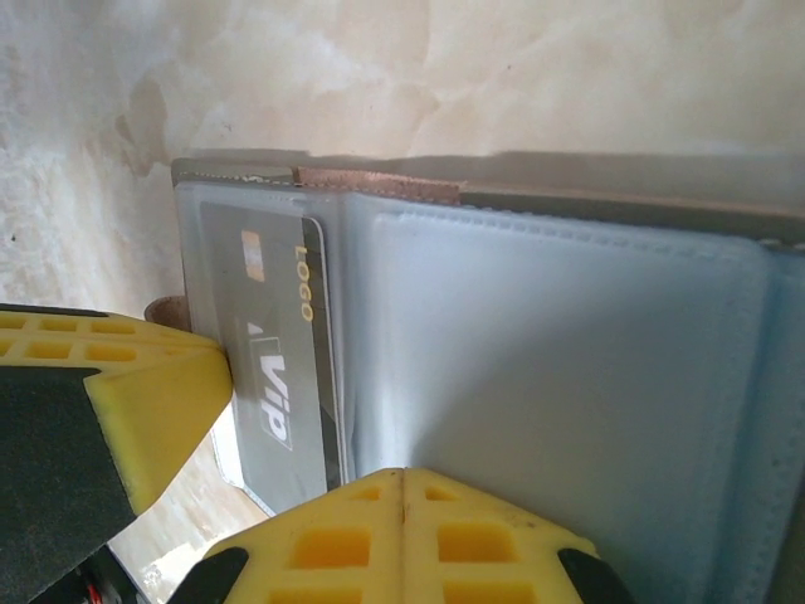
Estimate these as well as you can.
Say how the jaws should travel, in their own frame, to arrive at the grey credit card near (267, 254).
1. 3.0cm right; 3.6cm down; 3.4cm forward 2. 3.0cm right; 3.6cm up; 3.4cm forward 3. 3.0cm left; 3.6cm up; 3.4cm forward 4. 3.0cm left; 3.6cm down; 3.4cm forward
3.
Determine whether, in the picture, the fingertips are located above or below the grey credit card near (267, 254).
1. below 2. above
1.
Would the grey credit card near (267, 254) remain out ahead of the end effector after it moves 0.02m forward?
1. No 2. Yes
2.
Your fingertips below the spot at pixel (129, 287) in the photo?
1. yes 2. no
1.
